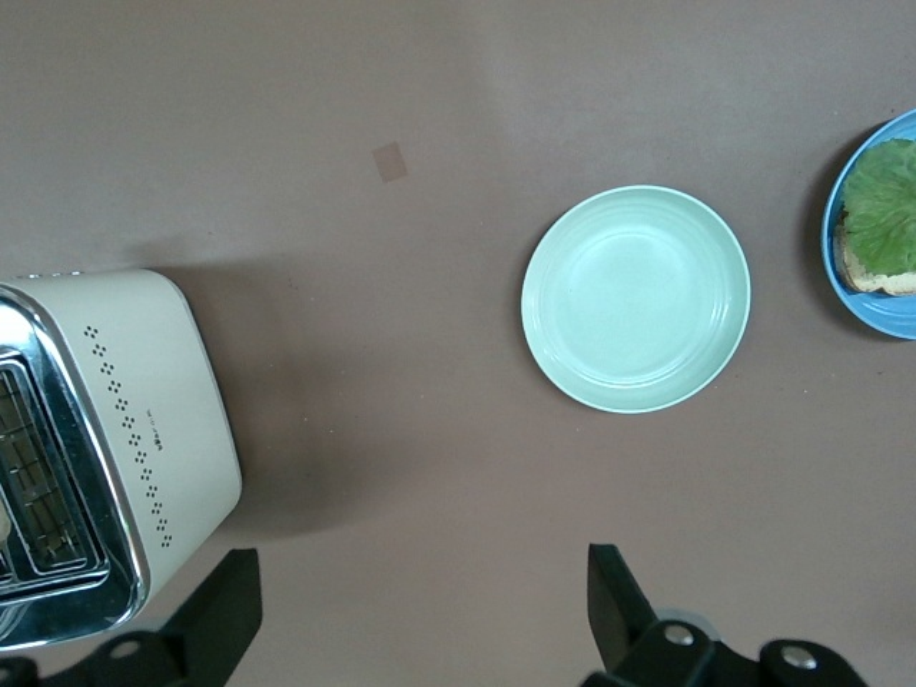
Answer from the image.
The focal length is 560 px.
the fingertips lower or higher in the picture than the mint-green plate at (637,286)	lower
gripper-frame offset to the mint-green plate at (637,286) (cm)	right 16.7, up 8.9 and forward 34.2
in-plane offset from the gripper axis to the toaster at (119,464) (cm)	left 21.9 and down 3.2
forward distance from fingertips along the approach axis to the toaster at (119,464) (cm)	20.1
